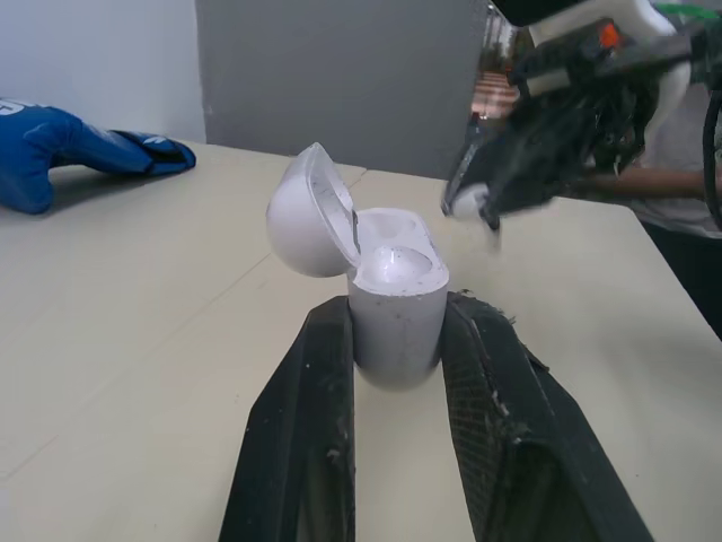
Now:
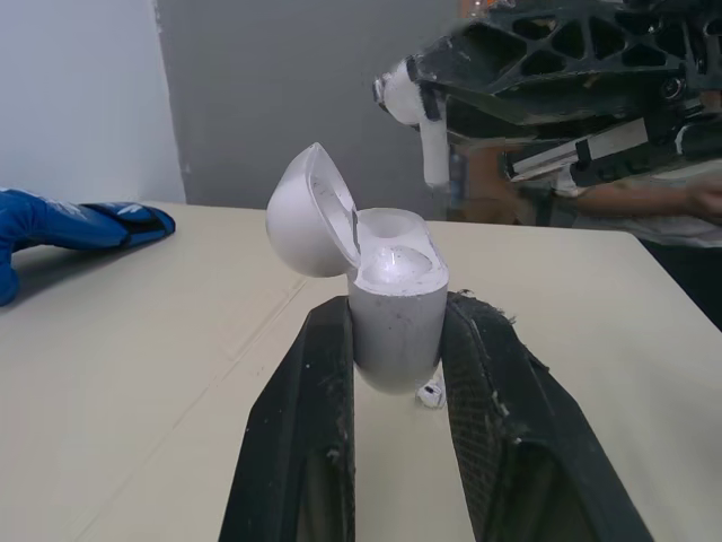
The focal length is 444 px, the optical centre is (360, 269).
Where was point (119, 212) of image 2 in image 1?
[144, 141]
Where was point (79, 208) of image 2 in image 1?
[110, 133]
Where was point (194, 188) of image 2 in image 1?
[214, 129]
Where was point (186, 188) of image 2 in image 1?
[207, 128]
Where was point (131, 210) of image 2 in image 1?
[156, 141]
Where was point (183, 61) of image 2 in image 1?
out of view
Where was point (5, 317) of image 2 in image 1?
[37, 226]
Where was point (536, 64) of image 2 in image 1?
moved
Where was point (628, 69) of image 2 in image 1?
moved
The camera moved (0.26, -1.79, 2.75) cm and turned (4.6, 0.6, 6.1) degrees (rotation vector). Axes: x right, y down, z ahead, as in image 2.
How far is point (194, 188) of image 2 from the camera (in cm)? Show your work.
Same point in image 1: (214, 129)
Lens distortion: small
Without the rotation = (214, 129) rotated by (-4.6, -0.6, -6.1) degrees = (200, 183)
Parallax in x = 200 - 194 = 6 px, too small to triangulate
Estimated depth ≈ 84.7 cm
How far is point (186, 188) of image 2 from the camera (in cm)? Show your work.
Same point in image 1: (207, 128)
Lens distortion: small
Without the rotation = (207, 128) rotated by (-4.6, -0.6, -6.1) degrees = (193, 183)
Parallax in x = 193 - 186 = 7 px, too small to triangulate
Estimated depth ≈ 85.0 cm
